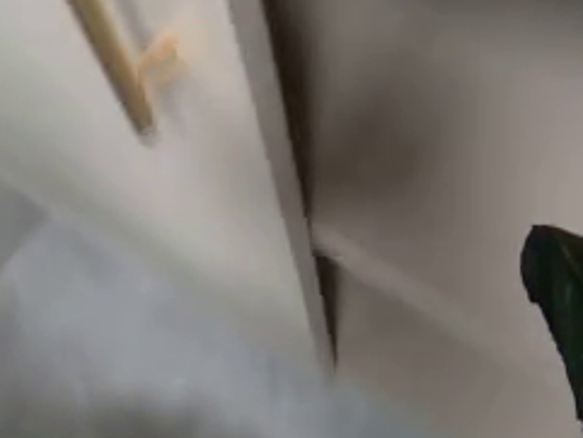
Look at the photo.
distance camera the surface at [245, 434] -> 0.83 meters
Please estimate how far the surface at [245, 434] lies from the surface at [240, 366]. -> 0.07 meters
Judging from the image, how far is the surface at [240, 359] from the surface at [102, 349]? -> 0.16 meters
